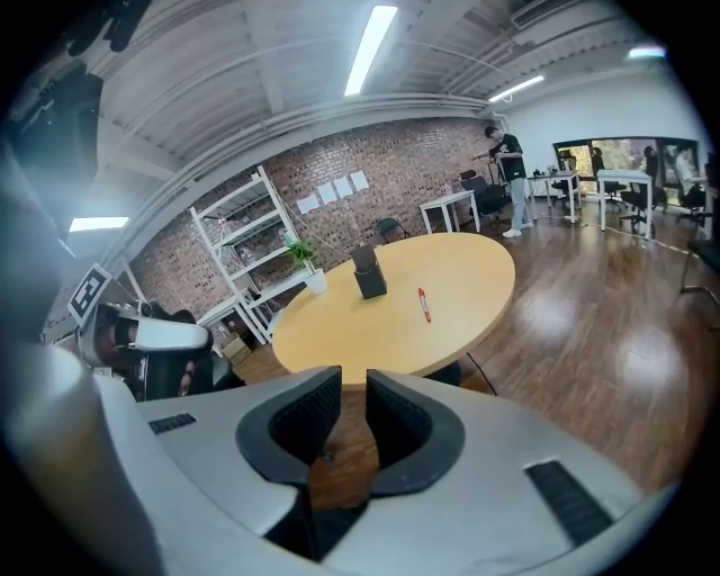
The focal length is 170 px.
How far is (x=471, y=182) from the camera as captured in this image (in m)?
2.34

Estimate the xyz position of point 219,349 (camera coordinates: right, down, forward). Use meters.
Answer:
(-1.977, 0.909, 1.970)

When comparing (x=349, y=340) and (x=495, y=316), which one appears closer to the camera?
(x=495, y=316)

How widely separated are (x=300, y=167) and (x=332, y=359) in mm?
2666

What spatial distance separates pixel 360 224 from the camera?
251.7 centimetres

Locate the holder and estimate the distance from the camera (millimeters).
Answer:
[367,273], 528 millimeters

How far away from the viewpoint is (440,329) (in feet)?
1.03

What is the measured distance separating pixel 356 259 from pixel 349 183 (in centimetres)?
227.4

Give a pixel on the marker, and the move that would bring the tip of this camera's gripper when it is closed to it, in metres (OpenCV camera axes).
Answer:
(423, 304), offset (0.172, -0.008, 0.296)

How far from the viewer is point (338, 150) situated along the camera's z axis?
2141 mm

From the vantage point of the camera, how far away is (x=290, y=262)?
246.4 cm

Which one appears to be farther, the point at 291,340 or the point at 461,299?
the point at 291,340

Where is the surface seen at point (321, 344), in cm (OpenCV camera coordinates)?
(-9.6, 15.6, 43.4)

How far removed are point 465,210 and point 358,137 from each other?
2449 mm

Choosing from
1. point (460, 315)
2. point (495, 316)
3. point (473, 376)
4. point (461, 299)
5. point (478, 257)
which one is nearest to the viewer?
point (495, 316)

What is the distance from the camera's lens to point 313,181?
2190 millimetres

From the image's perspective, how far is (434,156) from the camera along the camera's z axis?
252.8 cm

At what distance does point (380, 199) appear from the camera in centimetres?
249.7

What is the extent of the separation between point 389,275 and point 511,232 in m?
2.66
